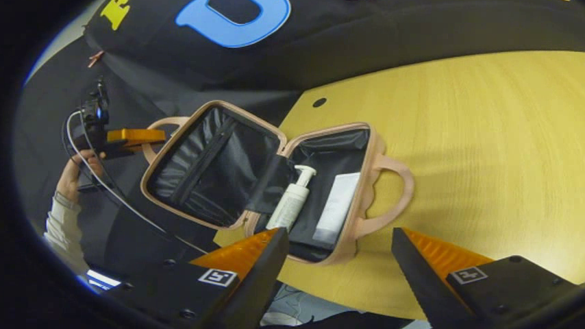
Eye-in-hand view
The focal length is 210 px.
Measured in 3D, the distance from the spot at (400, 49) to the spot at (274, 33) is 35.9 cm.
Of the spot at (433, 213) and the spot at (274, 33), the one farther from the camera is the spot at (274, 33).
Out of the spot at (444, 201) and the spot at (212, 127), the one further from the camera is the spot at (212, 127).
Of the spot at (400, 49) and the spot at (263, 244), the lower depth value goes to the spot at (263, 244).
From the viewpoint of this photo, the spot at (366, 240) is 29.6 cm away.
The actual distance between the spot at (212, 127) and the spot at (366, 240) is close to 43.8 cm.
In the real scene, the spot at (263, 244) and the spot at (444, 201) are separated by 27.3 cm, point to point.
